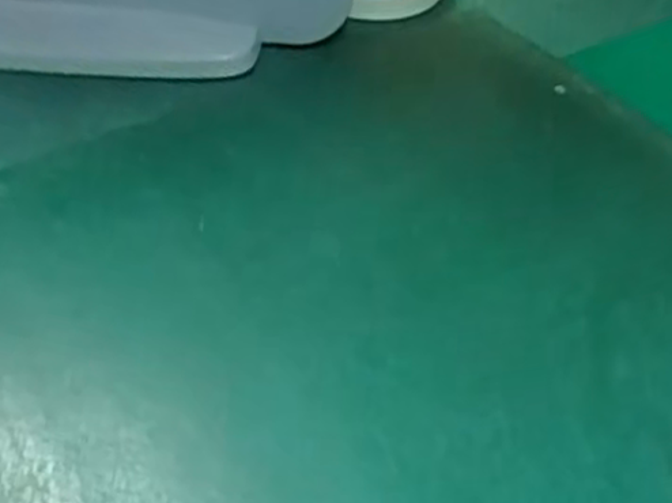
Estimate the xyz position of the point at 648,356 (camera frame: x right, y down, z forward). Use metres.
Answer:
(0.134, 0.045, 0.400)

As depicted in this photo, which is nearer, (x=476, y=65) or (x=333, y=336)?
(x=333, y=336)

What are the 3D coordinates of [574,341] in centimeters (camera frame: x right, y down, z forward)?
(10.3, 3.9, 40.6)

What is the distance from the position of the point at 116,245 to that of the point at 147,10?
0.173 m

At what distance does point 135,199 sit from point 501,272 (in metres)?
0.180

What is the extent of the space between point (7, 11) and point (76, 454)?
0.294 metres

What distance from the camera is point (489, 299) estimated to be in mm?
426

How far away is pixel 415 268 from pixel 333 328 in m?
0.052

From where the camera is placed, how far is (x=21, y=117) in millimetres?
525

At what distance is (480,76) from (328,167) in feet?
0.464

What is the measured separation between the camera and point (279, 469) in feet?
1.177

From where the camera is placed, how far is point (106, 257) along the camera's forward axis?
0.444 m

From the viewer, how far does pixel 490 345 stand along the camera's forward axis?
405mm

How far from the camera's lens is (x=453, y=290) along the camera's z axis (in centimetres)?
43.3

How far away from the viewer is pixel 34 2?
0.557 m

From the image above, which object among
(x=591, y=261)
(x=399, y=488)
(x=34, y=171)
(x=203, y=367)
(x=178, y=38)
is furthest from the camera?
(x=178, y=38)

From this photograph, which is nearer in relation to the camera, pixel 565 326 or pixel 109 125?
pixel 565 326

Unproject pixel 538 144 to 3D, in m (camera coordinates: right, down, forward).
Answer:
(0.110, -0.058, 0.516)

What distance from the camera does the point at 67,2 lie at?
56.2cm

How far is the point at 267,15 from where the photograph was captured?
56.4 cm

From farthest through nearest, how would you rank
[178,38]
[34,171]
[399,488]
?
1. [178,38]
2. [34,171]
3. [399,488]

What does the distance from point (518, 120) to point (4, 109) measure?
28.0cm
